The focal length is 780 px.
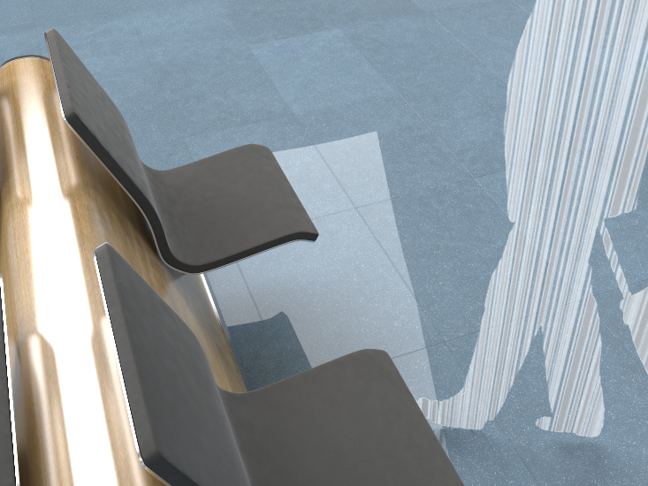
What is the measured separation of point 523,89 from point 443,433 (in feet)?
3.42

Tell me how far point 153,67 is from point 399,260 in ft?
6.03

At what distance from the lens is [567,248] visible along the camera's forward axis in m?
1.69

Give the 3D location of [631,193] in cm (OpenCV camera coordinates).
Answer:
(62, -10, 158)

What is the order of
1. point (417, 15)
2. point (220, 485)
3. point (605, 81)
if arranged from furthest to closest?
1. point (417, 15)
2. point (605, 81)
3. point (220, 485)

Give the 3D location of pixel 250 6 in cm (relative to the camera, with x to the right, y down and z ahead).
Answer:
(-40, -130, 438)

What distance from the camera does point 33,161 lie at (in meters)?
1.80

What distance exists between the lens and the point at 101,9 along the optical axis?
4421mm

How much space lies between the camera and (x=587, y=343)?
6.10ft

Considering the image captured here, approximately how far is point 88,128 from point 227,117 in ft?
5.60

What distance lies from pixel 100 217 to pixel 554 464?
130 centimetres

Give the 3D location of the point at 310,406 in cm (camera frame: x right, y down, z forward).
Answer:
(-3, 36, 172)

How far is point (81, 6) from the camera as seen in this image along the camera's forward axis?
4.46m

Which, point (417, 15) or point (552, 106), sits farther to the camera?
point (417, 15)

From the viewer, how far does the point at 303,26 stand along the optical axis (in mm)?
4166

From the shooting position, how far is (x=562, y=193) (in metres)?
1.60

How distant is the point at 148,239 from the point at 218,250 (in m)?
0.20

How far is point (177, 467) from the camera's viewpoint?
1075 mm

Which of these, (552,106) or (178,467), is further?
(552,106)

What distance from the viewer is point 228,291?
2603mm

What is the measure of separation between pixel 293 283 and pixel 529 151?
123 centimetres

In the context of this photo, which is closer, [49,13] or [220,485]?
[220,485]

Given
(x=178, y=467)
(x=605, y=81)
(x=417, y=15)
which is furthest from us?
(x=417, y=15)
